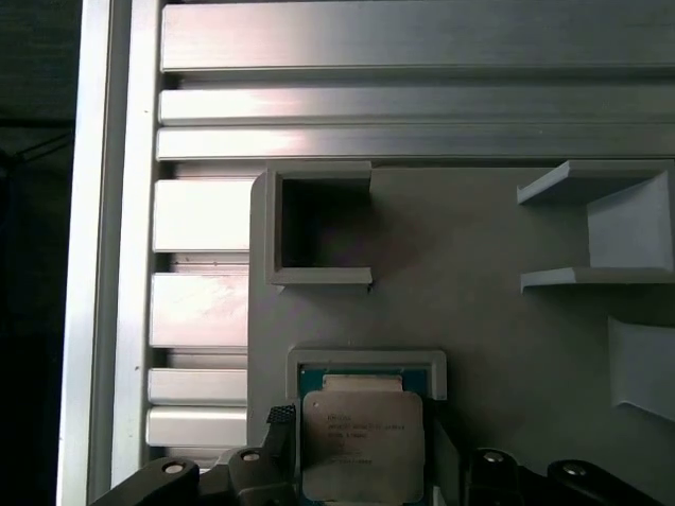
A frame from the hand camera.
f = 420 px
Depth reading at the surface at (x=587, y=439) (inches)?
In this image, the depth of the surface at (x=587, y=439) is roughly 6.3 inches.
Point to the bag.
I can't spot any bag.
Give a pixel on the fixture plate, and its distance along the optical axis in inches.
(x=478, y=315), 6.5 inches
